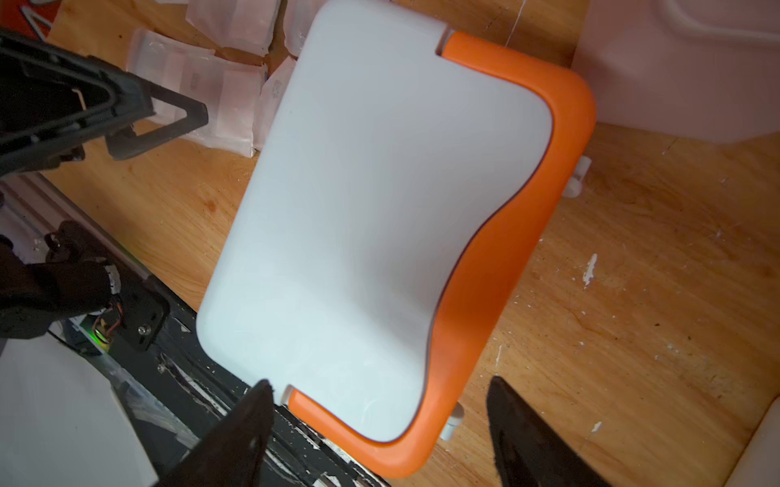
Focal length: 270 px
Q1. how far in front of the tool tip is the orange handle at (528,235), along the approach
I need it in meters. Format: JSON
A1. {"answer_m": 0.051}

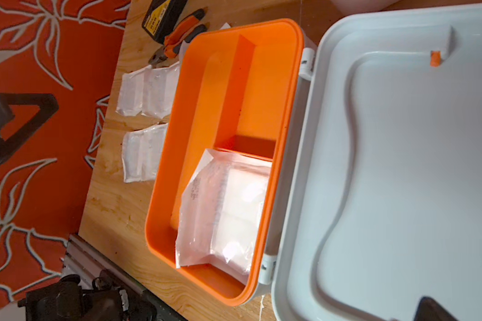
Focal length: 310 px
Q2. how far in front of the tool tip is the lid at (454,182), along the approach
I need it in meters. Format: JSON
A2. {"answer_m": 0.101}

